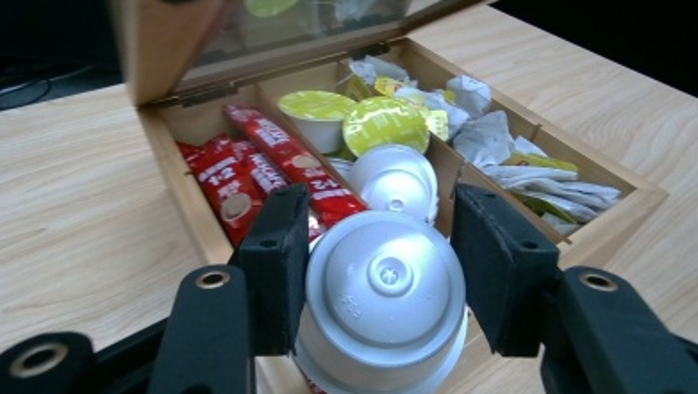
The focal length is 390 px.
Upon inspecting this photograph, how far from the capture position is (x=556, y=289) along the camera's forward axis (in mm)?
65

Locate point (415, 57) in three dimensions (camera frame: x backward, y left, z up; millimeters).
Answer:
(-328, -56, 118)

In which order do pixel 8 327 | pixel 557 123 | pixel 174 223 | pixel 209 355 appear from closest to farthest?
pixel 209 355
pixel 8 327
pixel 174 223
pixel 557 123

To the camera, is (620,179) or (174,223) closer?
(620,179)

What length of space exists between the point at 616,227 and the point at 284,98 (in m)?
0.207

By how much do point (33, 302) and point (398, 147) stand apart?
0.236 meters

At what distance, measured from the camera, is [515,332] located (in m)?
0.068

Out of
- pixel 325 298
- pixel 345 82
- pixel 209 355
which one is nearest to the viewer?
pixel 209 355

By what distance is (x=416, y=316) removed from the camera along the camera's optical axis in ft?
0.262

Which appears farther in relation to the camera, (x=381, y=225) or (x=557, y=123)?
(x=557, y=123)

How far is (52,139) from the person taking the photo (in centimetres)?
32.9

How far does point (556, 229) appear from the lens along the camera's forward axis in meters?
0.209

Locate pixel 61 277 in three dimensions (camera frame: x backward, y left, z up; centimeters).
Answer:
(-24.0, 18.1, -5.1)

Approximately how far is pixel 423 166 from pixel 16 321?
9.84 inches

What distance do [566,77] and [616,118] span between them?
0.276 feet

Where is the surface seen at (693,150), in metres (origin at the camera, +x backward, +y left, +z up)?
(-0.369, -0.327, 0.044)

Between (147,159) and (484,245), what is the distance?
1.034ft

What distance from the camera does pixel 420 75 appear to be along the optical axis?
1.069 feet

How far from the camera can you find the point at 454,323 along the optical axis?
0.276 ft

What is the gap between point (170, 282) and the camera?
243mm

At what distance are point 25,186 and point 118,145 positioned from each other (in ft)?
0.237

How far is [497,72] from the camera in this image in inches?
18.03

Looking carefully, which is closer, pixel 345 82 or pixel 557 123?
pixel 345 82
